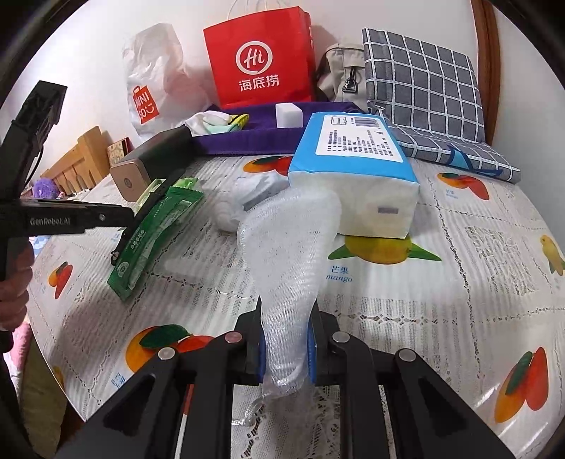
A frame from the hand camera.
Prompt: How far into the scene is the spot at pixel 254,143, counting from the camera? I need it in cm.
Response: 28.3 cm

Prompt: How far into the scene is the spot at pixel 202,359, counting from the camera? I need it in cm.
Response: 6.2 cm

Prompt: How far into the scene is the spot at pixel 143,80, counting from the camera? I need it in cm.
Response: 32.3 cm

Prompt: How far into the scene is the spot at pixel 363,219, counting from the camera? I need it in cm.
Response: 15.1 cm

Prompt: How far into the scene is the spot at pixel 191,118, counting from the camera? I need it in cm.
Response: 33.1 cm

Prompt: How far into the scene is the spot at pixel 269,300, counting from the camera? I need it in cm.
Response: 9.7 cm

